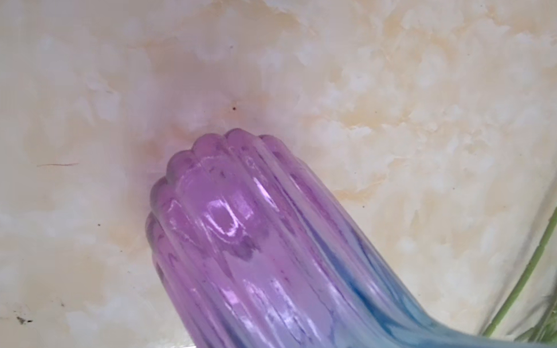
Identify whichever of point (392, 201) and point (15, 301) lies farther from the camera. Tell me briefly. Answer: It would be point (392, 201).
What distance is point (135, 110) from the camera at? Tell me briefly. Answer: Close to 9.5 inches.
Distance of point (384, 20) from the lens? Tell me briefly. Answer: It's about 11.0 inches away.
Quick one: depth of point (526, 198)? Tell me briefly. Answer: 12.9 inches or so.
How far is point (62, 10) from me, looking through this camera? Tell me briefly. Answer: Close to 9.0 inches.
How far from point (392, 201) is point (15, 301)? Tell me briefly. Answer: Estimated: 10.4 inches.
